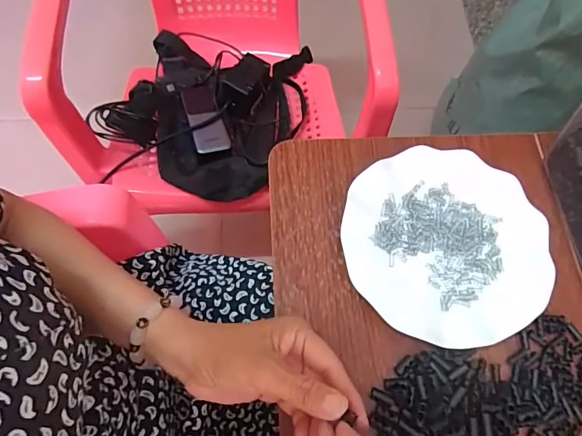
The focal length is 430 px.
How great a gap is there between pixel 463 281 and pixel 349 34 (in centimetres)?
84.8

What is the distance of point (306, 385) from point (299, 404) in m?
0.012

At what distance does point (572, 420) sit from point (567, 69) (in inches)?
20.06

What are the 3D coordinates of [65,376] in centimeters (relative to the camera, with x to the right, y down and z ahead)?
(-12.9, 9.1, 25.5)

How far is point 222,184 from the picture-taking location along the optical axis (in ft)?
2.119

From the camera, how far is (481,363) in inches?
14.28

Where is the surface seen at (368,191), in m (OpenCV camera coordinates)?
(0.073, -0.025, 0.405)

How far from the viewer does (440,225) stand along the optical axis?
409 mm

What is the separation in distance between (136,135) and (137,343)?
1.388 ft

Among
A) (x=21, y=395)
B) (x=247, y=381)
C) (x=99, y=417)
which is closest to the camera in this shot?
(x=21, y=395)

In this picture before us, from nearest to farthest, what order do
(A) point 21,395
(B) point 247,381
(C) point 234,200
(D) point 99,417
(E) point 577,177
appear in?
(A) point 21,395 → (B) point 247,381 → (D) point 99,417 → (E) point 577,177 → (C) point 234,200

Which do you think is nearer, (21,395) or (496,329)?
(21,395)

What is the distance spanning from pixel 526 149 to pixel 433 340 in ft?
0.809

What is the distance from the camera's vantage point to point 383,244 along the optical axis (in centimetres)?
39.9

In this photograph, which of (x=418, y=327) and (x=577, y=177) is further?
(x=577, y=177)

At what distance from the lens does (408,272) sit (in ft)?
1.288

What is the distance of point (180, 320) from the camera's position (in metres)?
0.326

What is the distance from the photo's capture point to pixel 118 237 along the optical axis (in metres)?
0.454

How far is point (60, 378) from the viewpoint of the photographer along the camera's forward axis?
0.825 ft

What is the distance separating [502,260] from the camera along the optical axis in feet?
1.296

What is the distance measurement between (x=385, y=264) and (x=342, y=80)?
0.960m

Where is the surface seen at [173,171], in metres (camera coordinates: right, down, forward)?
(-0.172, -0.069, 0.645)

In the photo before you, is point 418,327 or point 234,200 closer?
point 418,327
